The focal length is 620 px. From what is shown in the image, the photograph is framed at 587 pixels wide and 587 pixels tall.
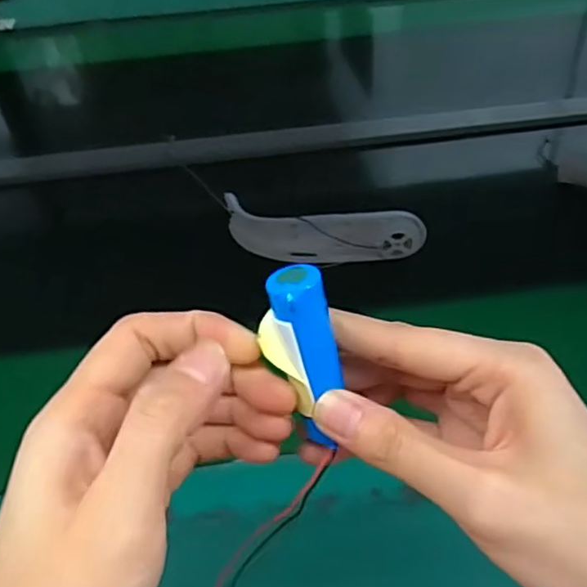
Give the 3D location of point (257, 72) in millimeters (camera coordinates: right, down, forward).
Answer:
(-149, -905, 2535)

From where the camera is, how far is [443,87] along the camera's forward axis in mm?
1811

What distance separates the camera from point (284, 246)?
2.011 ft

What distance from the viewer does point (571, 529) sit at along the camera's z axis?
175mm

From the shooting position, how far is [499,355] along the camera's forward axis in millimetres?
201

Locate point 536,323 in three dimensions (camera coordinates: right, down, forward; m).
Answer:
(0.271, 0.033, 0.691)

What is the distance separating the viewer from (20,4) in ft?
3.754

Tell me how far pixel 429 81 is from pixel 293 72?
0.882 m

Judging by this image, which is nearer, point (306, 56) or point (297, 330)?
point (297, 330)

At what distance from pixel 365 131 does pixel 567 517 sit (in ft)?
2.264

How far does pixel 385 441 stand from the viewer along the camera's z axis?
205mm

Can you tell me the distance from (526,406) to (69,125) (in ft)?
6.806

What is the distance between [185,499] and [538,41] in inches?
64.34

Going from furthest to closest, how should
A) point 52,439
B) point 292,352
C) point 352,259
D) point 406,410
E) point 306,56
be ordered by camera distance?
point 306,56, point 352,259, point 406,410, point 292,352, point 52,439

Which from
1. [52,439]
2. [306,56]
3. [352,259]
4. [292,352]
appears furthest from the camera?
[306,56]

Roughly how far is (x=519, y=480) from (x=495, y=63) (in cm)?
175.6

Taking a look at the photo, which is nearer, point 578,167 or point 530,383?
point 530,383

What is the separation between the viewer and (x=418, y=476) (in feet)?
0.645

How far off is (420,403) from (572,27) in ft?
5.461

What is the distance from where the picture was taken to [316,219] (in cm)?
60.1

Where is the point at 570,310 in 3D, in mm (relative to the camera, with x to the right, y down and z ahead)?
(293, 18, 655)

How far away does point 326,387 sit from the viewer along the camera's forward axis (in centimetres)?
21.7

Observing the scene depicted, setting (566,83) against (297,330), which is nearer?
(297,330)
